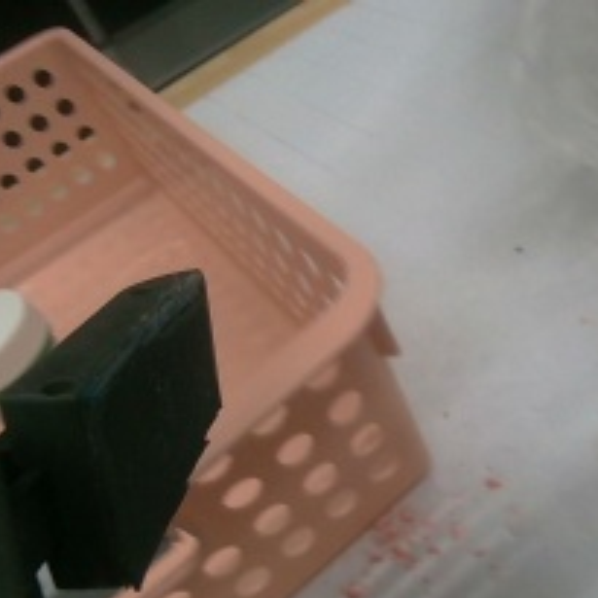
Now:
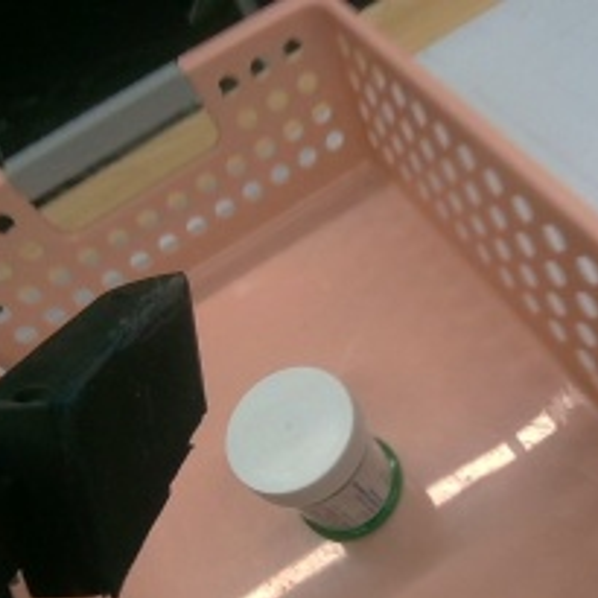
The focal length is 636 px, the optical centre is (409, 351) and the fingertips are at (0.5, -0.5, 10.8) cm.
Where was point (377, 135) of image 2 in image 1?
[143, 157]
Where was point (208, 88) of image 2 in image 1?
out of view
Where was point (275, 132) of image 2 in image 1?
[44, 153]
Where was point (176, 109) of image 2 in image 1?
out of view
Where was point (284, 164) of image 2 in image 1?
[60, 182]
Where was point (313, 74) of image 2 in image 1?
[68, 101]
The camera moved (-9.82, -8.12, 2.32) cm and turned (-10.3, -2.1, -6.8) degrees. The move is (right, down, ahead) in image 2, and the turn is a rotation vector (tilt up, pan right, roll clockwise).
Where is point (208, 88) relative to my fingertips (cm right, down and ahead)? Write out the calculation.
In image 1: out of view, so can't triangulate
Estimated depth ≈ 25.2 cm
Right of the camera = (x - centre x) * depth / focal length = (208 - 409) * 25.2 / 636 = -8.0 cm
Down from the camera = (y - centre y) * depth / focal length = (88 - 351) * 25.2 / 636 = -10.4 cm
From the fingertips = (right, down, depth) - fingertips = (-8.0, -10.4, 25.2) - (0.5, -0.5, 10.8) = (-8.5, -9.9, 14.4) cm
Is that point where the fingertips would close? no
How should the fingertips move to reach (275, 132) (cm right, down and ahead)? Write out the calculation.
In image 1: (44, 153)
Lens distortion: small
With the camera's turn undone = (44, 153) rotated by (10.3, 2.1, 6.8) degrees = (80, -20)
Disparity in x = 80 - 275 = -195 px
Pixels from centre = 80 - 409 = -329 px
Depth = (focal length * move right - pixels from centre * move ahead) / disparity = (636 * (-9.82) - (-329) * 2.32) / (-195) = (-6245.52 - (-763.28)) / (-195) = -5482.24 / (-195) = 28.1 cm
Right of the camera = (x - centre x) * depth / focal length = (275 - 409) * 28.1 / 636 = -5.9 cm
Down from the camera = (y - centre y) * depth / focal length = (132 - 351) * 28.1 / 636 = -9.7 cm
From the fingertips = (right, down, depth) - fingertips = (-5.9, -9.7, 28.1) - (0.5, -0.5, 10.8) = (-6.4, -9.2, 17.3) cm
Is that point where the fingertips would close? no
